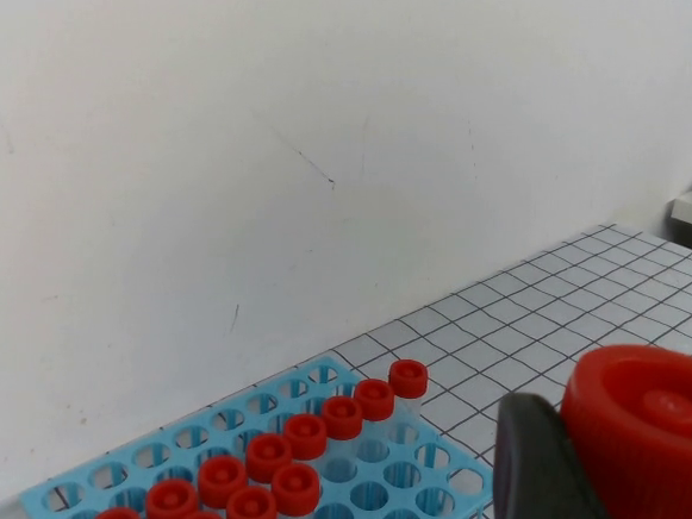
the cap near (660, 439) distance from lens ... 3.6 inches
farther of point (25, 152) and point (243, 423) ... point (243, 423)
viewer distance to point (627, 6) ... 33.4 inches
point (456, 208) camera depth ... 31.2 inches
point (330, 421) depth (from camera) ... 19.4 inches
